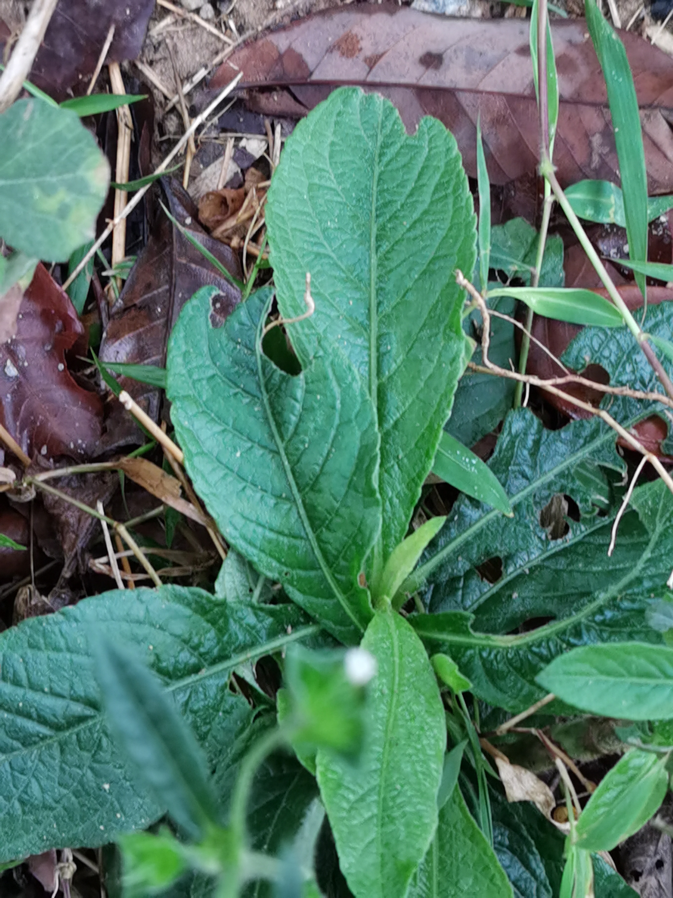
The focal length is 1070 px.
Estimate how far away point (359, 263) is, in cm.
30.8
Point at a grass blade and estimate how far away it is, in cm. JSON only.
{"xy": [565, 304], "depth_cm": 31.5}
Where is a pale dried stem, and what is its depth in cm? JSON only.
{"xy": [156, 171], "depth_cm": 35.9}
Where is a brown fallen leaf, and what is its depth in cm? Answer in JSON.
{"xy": [161, 487], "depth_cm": 32.8}
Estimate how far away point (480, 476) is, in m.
0.311
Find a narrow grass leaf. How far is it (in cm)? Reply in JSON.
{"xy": [484, 207], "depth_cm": 32.7}
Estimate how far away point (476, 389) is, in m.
0.335
